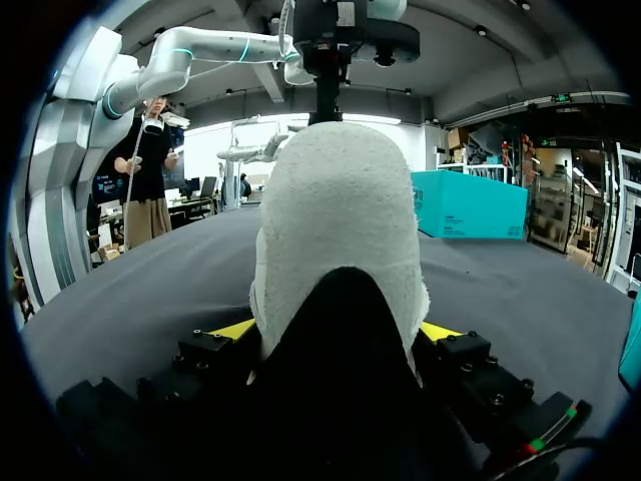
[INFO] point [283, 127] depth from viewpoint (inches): 52.6
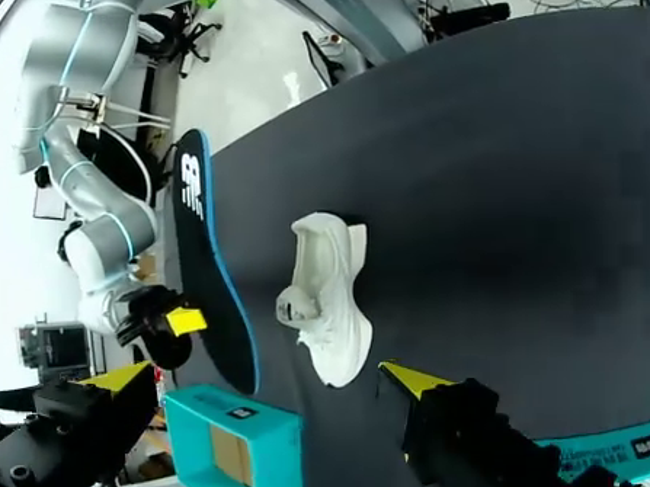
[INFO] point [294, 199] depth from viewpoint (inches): 24.4
